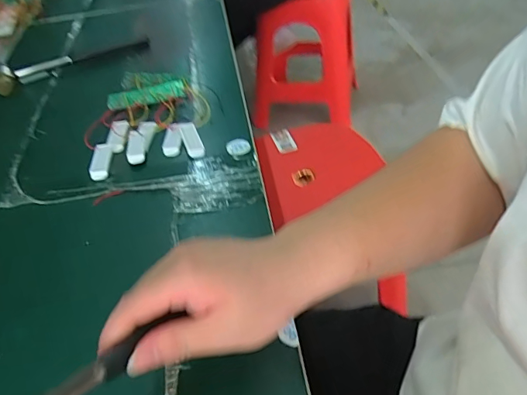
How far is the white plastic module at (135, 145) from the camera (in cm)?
55.6
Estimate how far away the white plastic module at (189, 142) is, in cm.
56.9
